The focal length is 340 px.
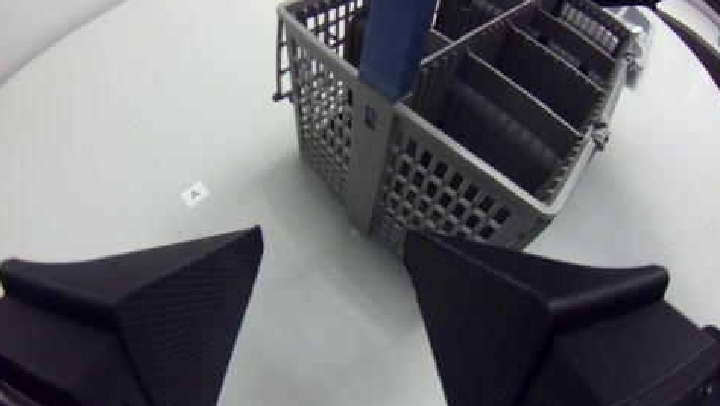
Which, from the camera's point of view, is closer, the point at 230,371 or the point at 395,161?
the point at 395,161

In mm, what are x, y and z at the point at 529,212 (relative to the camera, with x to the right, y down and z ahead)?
(54, 5, 101)

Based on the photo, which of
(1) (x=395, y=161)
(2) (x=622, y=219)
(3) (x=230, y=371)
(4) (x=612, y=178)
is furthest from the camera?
(4) (x=612, y=178)

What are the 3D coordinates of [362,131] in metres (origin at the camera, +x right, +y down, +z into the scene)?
(0.001, -0.029, 0.141)

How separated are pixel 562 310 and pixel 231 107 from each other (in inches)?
10.80

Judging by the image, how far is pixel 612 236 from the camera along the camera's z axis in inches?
9.08

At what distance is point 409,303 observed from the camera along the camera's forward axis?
0.658 ft

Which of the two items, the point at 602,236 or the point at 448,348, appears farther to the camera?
the point at 602,236

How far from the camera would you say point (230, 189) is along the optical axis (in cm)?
22.6

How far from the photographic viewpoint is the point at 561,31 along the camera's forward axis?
0.599 ft

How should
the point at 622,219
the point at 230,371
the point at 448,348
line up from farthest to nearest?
the point at 622,219 > the point at 230,371 > the point at 448,348

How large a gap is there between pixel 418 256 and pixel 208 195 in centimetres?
17.0

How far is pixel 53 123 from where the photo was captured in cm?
23.6

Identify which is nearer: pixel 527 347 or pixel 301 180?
pixel 527 347

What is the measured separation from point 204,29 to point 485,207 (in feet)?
1.132

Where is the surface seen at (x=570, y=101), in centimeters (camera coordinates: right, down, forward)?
(12.2, -5.3, 16.4)

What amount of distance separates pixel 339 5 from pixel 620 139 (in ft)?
1.040

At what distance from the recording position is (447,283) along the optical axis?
8.4 centimetres

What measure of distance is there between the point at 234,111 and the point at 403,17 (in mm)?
207

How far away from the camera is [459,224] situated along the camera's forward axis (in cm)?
13.7

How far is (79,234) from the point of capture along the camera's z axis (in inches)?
7.60

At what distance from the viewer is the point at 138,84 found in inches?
10.57

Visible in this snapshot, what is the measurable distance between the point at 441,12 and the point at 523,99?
140mm
